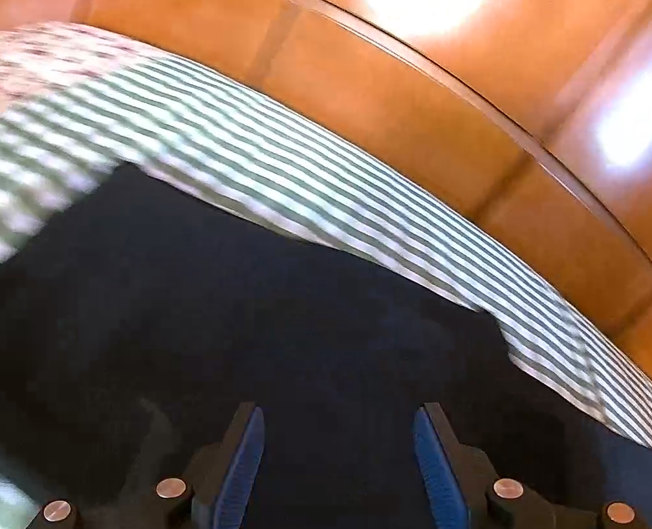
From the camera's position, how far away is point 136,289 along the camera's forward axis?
18.3 centimetres

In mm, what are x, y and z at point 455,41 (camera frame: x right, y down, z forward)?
(157, -284, 430)

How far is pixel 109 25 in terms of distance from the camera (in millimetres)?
472

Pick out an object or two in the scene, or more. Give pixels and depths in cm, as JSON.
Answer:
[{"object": "dark navy pants", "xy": [231, 320], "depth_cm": 20.1}, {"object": "glossy wooden wardrobe", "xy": [477, 47], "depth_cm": 42.8}, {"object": "green-and-white checked bedspread", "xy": [282, 164], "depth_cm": 36.0}]

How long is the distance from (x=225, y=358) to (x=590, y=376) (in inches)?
17.44

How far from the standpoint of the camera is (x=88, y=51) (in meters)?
0.353

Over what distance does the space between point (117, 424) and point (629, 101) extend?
0.635 metres

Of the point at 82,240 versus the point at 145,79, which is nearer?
the point at 82,240

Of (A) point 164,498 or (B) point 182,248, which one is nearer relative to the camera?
(A) point 164,498

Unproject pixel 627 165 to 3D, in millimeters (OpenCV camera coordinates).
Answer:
(435, -158, 453)

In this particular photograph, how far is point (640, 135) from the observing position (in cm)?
42.4

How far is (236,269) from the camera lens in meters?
0.226

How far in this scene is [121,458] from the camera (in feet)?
0.412

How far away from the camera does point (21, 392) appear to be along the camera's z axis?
0.118 metres

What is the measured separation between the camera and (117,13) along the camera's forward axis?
46.0cm

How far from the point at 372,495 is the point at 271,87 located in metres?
0.497

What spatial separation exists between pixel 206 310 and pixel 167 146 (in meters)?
0.165

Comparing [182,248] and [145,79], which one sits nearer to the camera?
[182,248]
